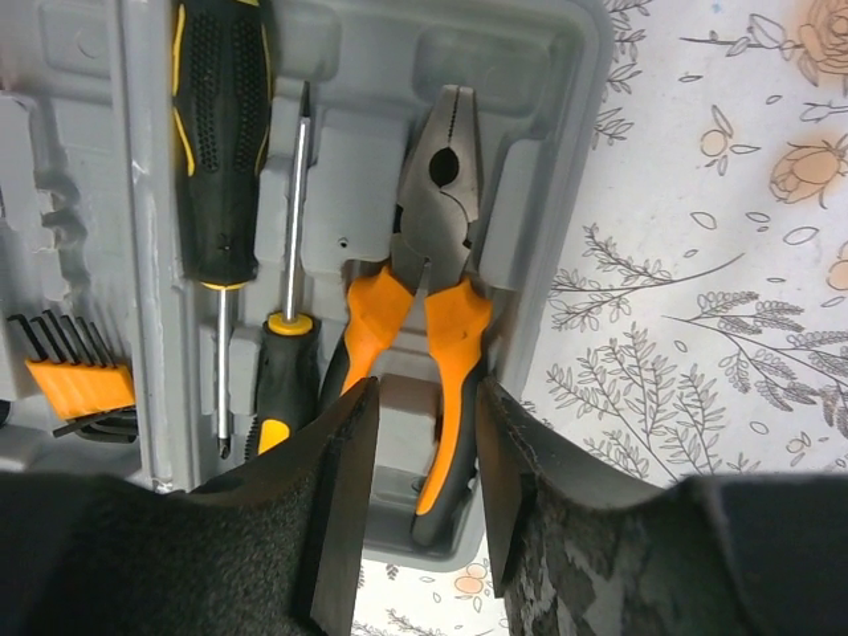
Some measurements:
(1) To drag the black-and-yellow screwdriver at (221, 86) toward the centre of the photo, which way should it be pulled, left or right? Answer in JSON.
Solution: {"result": "right"}
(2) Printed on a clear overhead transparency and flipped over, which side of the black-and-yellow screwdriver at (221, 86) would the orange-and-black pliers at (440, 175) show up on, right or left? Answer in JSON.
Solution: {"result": "left"}
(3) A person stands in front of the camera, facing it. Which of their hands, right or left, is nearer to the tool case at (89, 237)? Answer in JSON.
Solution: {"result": "right"}
